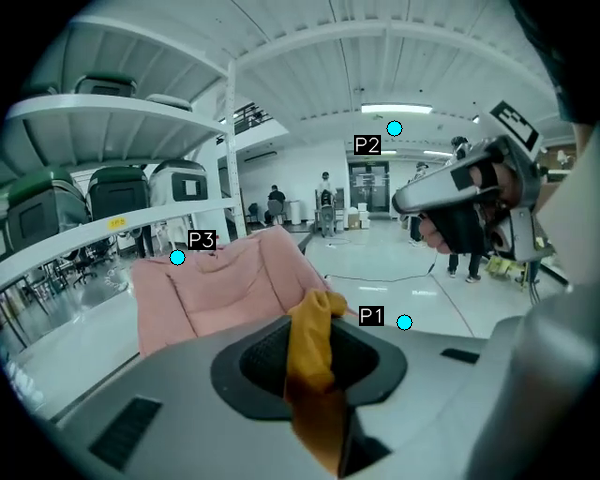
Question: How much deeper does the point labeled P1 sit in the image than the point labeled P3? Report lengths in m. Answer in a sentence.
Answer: That's about 0.56 metres.

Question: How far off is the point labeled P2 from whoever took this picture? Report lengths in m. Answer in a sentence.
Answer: Its depth is about 2.80 metres.

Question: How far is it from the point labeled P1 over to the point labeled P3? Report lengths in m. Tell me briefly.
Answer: Roughly 1.60 metres in a straight line.

